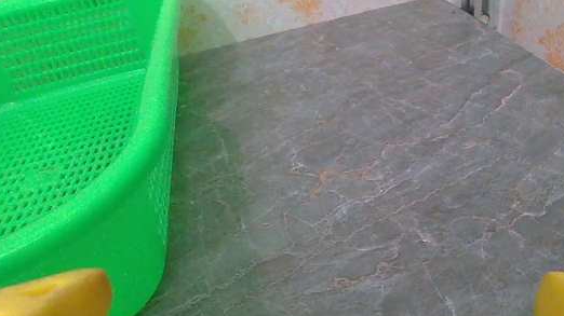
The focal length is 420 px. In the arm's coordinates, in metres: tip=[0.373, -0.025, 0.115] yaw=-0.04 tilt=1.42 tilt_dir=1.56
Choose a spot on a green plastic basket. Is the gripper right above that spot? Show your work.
Green plastic basket: at (75, 60)
Where the gripper would land: below the image
Error right in the image ≈ -0.267 m
Error up in the image ≈ 0.337 m
Image right, in the arm's axes = (cos(yaw), sin(yaw)) = (cos(-0.04), sin(-0.04)) = (0.999, -0.040)
Image up, in the arm's axes = (-sin(yaw), cos(yaw)) = (0.040, 0.999)
Move = error right · image right + error up · image up = -0.267 · (0.999, -0.040) + 0.337 · (0.040, 0.999) = (-0.253, 0.347) m
Goal = tip + move = (0.373, -0.025) + (-0.253, 0.347) = (0.120, 0.322) m
Length of the move = √((-0.253)² + 0.347²) = 0.429 m
Lined up (within 0.02 m)? 0.429 ≥ 0.02, so no
